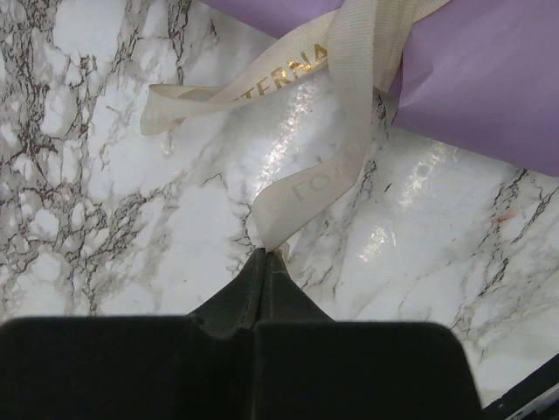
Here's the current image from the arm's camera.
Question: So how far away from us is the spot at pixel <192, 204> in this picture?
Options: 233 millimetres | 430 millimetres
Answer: 233 millimetres

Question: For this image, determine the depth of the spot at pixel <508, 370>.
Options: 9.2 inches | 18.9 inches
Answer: 9.2 inches

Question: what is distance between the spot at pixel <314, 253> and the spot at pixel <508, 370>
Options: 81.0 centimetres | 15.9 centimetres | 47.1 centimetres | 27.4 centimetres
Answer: 15.9 centimetres

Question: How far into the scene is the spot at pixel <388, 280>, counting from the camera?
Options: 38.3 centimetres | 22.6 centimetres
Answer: 22.6 centimetres

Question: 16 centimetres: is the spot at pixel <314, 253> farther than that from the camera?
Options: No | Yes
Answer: Yes

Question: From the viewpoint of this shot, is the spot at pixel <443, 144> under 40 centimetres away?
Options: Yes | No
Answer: Yes

